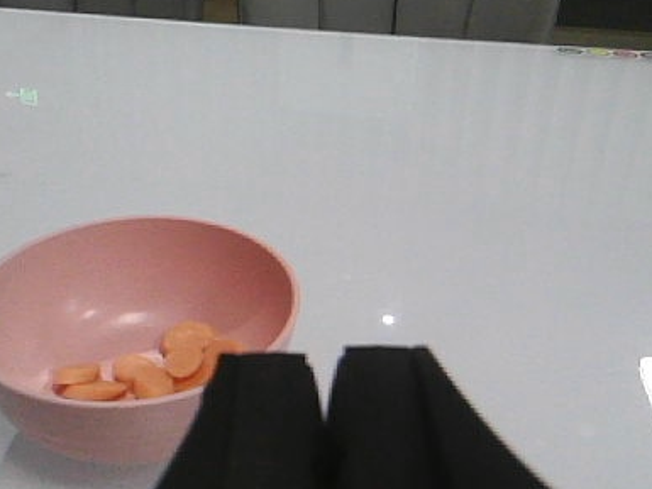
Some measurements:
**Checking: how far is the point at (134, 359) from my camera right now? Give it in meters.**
I'd estimate 0.384 m.

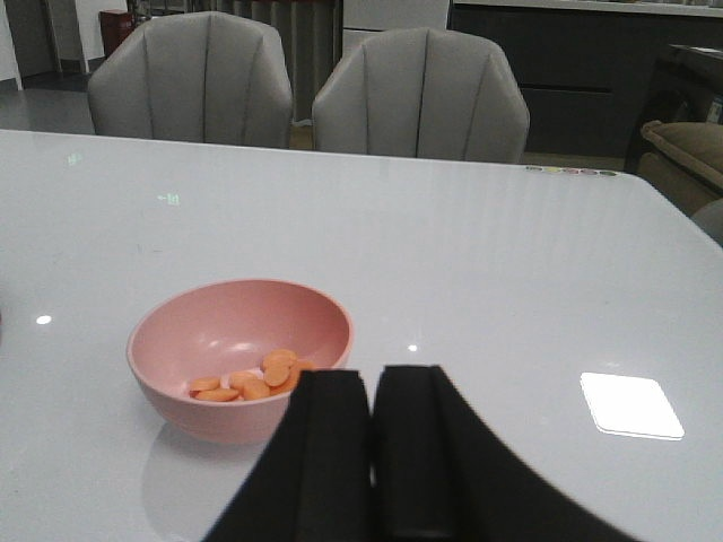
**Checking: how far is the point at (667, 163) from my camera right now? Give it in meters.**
I'd estimate 1.492 m.

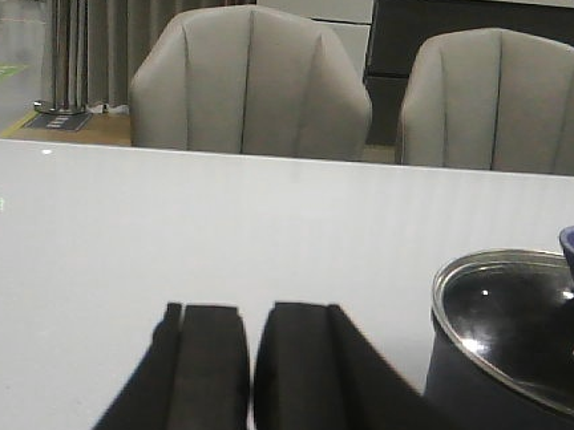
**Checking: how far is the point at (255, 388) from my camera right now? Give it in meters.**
I'd estimate 0.103 m.

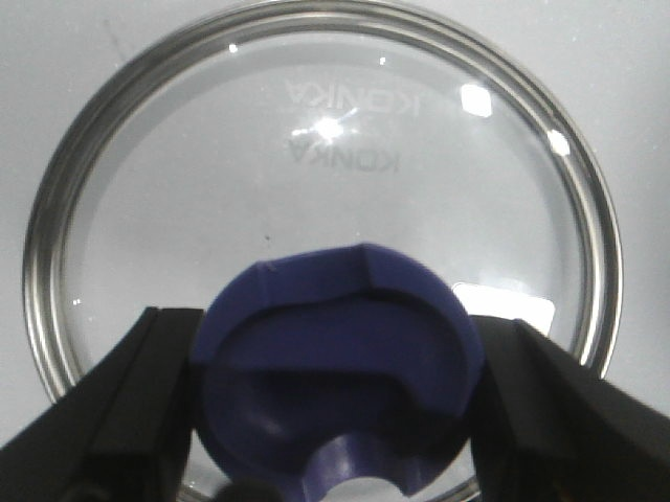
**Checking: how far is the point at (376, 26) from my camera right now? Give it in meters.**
I'd estimate 0.149 m.

